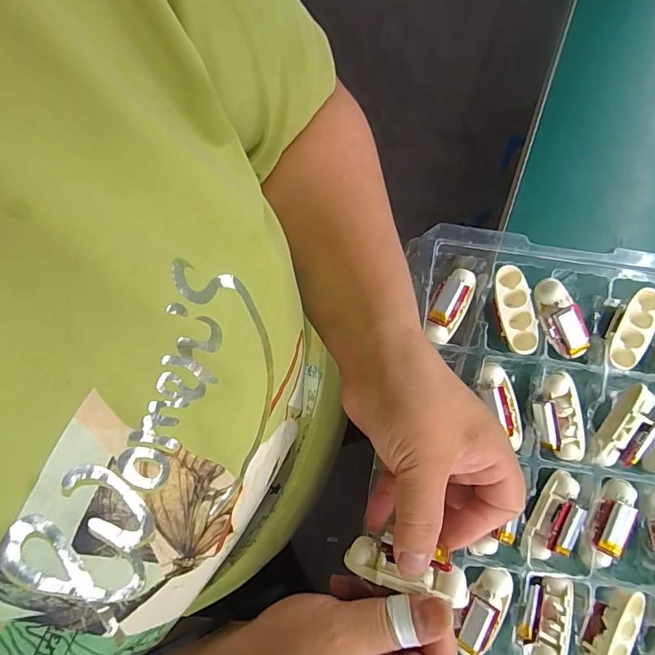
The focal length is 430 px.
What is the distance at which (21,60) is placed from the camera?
12.4cm

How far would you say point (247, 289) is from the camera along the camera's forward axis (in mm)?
197

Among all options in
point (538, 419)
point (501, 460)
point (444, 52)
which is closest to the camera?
point (501, 460)

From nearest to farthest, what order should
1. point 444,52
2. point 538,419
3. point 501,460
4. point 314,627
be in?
1. point 314,627
2. point 501,460
3. point 538,419
4. point 444,52

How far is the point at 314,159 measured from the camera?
0.880ft

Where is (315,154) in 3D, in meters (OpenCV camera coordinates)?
(-0.007, -0.103, 0.269)

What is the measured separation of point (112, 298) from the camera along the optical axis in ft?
0.495

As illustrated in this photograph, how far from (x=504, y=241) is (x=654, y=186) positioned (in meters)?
0.156

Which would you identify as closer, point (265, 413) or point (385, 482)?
point (265, 413)

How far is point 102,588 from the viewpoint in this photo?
0.172 m

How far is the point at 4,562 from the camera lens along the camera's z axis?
5.98 inches

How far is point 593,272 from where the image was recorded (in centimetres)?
31.6

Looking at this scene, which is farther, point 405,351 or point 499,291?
point 499,291

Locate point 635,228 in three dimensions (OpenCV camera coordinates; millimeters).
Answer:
(251, -79, 353)

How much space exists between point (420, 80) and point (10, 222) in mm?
1238

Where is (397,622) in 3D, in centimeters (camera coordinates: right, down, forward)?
(3.4, 14.4, 19.8)

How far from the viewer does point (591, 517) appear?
0.946ft

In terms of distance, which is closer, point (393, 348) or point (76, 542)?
point (76, 542)

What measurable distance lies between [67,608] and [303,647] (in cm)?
10.4

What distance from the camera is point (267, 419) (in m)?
0.220

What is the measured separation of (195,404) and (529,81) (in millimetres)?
1124

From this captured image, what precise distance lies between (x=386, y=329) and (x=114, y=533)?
0.155 meters

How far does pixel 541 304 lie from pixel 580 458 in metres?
0.113
